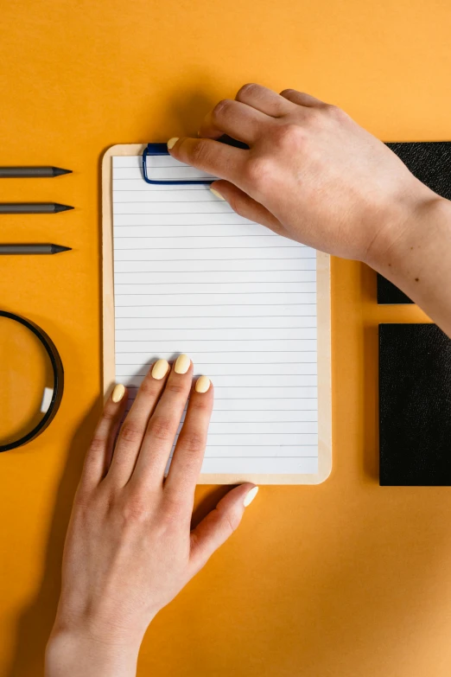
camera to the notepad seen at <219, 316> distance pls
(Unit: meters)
approx. 0.477 m
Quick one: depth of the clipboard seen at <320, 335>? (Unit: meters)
approx. 0.478 m
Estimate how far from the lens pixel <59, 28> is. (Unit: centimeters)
approx. 48.4 cm
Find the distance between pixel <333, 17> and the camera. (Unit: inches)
approx. 18.8 in
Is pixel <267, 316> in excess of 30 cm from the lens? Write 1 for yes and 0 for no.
1
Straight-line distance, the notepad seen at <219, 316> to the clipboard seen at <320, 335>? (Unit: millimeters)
approx. 67 mm
